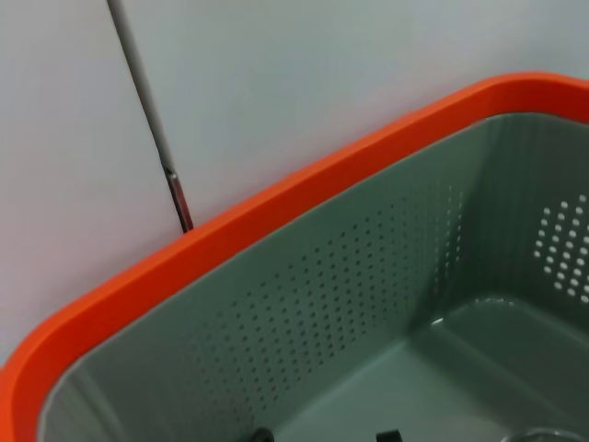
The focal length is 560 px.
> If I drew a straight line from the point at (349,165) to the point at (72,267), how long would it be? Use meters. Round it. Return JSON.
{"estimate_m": 0.16}
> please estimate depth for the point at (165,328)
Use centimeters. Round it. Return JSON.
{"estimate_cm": 29}
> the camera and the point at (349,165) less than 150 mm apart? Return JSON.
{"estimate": false}
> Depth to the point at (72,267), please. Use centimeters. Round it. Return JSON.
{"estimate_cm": 28}
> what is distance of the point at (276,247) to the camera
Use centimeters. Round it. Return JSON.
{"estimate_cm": 32}
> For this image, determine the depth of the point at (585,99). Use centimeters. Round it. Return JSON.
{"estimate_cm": 34}
